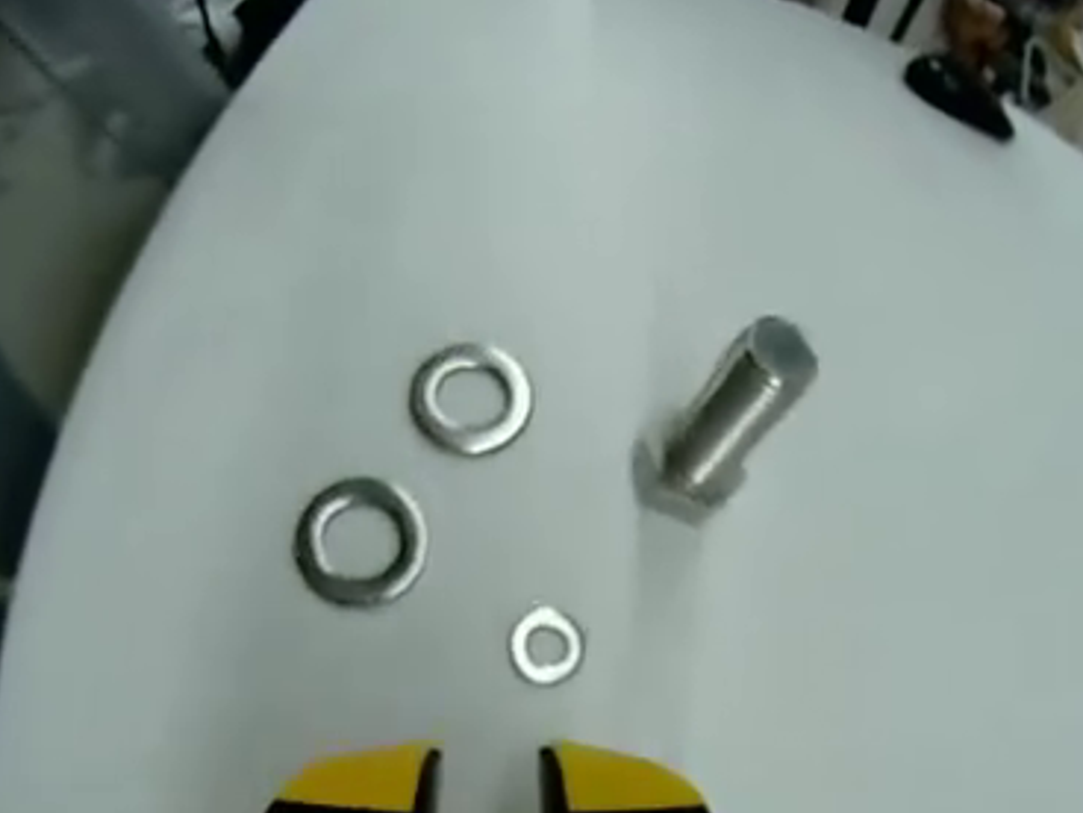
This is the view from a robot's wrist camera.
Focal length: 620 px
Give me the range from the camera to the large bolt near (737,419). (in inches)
5.1 inches

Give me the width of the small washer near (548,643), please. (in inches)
0.7 inches

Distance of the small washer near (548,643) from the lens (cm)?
15.4 centimeters

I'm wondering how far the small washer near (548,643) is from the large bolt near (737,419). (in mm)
72 millimeters

